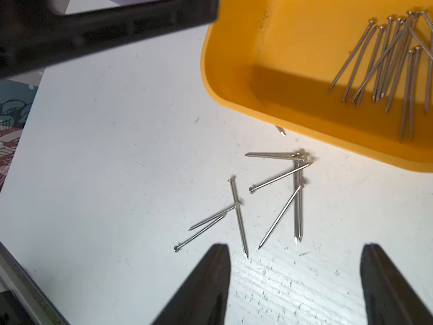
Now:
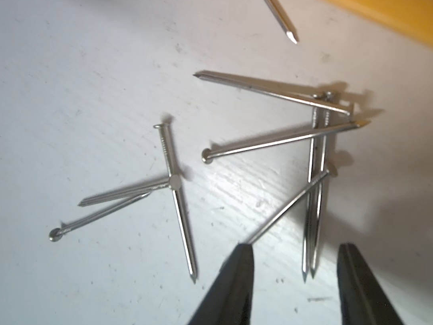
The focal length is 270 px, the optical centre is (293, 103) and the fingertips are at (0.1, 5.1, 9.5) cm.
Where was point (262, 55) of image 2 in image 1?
[272, 142]
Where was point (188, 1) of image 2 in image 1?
[242, 124]
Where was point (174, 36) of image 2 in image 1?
[236, 139]
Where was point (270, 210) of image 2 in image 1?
[278, 212]
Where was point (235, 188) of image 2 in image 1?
[264, 205]
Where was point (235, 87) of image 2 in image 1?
[262, 157]
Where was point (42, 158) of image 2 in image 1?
[171, 209]
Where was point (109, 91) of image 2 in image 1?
[206, 168]
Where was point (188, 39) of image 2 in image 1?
[242, 140]
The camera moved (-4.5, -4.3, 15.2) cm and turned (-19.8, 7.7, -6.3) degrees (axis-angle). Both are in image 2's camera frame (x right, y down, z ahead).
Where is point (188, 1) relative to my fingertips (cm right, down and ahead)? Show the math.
Match in image 1: (242, 124)
Lens distortion: small, but non-square pixels can throw off triangulation
Depth ≈ 12.1 cm
Right of the camera ≈ -4.7 cm
Down from the camera ≈ -4.3 cm
From the fingertips = (right, down, depth) − fingertips = (-4.7, -4.3, 12.1) − (0.1, 5.1, 9.5) = (-4.8, -9.4, 2.6) cm
Between the fingers? no
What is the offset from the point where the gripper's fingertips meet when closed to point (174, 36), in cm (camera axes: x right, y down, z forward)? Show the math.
Match in image 1: (236, 139)
Lens distortion: small, but non-square pixels can throw off triangulation
Depth ≈ 12.5 cm
Right of the camera ≈ -5.5 cm
Down from the camera ≈ -2.9 cm
From the fingertips = (right, down, depth) − fingertips = (-5.5, -2.9, 12.5) − (0.1, 5.1, 9.5) = (-5.6, -8.0, 3.0) cm
Between the fingers? no
